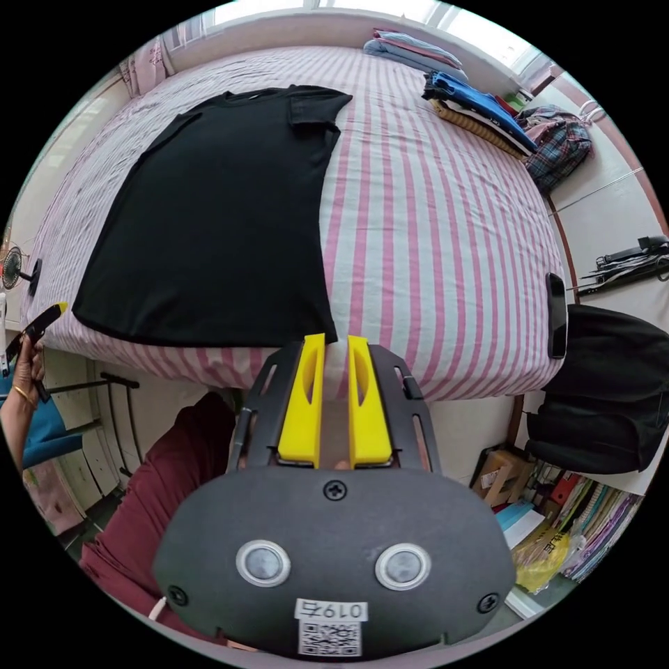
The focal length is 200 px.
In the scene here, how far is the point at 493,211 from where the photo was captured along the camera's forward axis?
251mm

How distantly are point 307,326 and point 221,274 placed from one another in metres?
0.122

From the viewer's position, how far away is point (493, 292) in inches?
9.39

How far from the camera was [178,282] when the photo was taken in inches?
7.49

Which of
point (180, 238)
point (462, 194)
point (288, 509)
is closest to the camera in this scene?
point (288, 509)

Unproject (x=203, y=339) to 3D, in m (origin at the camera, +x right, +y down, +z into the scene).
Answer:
(-0.151, -0.002, 0.191)

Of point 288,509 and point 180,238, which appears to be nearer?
point 288,509

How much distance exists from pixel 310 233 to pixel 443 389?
286 millimetres

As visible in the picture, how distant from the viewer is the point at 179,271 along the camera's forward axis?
191mm

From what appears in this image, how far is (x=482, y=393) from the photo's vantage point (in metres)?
0.290

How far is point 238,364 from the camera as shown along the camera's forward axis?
0.206m

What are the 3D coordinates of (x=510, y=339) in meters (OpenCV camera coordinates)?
(0.278, -0.001, 0.242)

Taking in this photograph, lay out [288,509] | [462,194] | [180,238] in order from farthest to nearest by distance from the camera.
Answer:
1. [462,194]
2. [180,238]
3. [288,509]

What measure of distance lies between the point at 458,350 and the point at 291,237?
25.5 cm

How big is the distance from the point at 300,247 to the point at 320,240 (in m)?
0.029

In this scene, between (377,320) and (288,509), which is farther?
(377,320)

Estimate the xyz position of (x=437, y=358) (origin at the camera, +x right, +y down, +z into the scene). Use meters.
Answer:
(0.126, 0.022, 0.229)

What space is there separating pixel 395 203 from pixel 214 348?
308 millimetres

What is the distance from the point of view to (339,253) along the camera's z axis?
0.220 meters

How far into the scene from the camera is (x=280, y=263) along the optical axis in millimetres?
207

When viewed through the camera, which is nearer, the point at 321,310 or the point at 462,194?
the point at 321,310

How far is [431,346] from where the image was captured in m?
0.224

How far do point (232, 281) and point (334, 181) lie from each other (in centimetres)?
20.2
